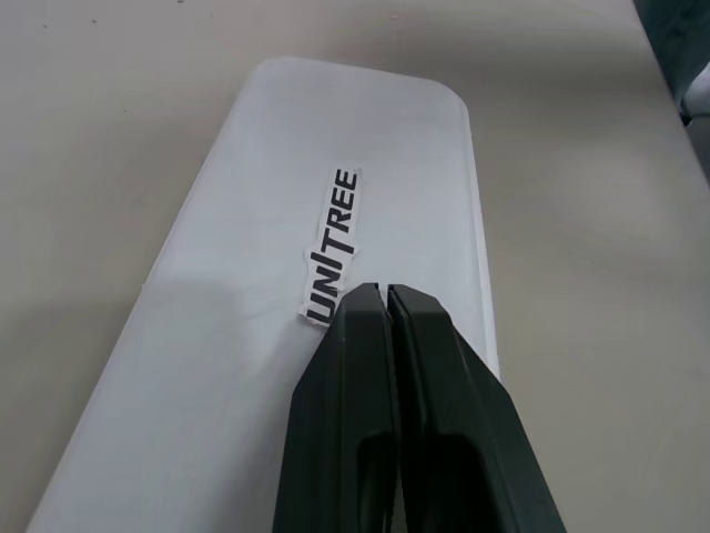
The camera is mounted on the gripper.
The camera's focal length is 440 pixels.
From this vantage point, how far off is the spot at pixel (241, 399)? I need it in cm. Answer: about 8.6 cm
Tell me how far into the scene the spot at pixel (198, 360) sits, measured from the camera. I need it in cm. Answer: about 8.9 cm
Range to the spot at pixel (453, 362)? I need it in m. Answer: about 0.066 m
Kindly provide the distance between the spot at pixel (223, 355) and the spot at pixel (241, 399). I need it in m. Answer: about 0.010 m
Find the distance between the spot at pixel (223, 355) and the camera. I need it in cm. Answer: about 9.0 cm
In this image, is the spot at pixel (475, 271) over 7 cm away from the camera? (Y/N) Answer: Y
